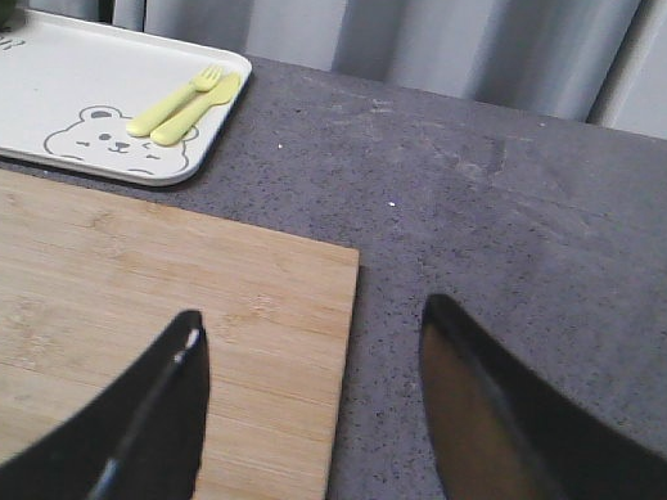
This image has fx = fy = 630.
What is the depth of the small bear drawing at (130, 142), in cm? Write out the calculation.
True size: about 10.5 cm
Edge pixels: (67, 127), (187, 157)
Size in pixels = sqrt((187 - 67)^2 + (157 - 127)^2) = 124 px
Distance = focal length * true size / size in pixels = 630 * 10.5 / 124 = 53.3 cm
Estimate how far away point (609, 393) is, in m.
0.386
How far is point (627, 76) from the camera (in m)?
0.704
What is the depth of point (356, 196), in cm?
52.5
